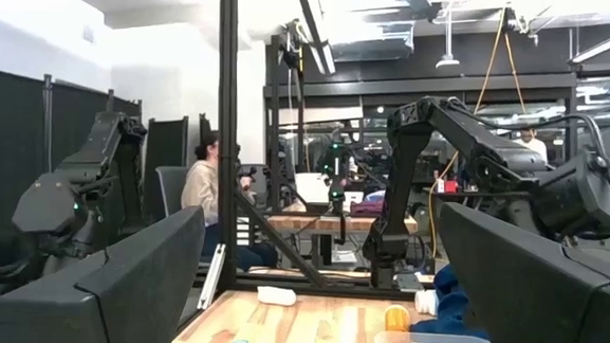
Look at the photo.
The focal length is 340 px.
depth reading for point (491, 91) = 4258 mm
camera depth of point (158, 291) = 79 mm
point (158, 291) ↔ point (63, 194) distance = 431 mm
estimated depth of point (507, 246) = 78 mm
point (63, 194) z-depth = 419 mm
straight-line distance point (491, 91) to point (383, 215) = 4257 mm
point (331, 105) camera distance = 4536 mm
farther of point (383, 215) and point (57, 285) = point (383, 215)
